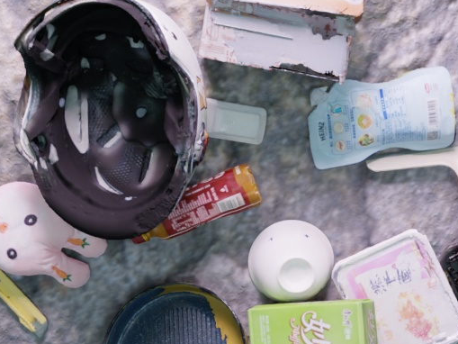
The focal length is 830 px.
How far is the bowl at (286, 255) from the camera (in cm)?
110.2
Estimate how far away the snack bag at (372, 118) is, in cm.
107.1
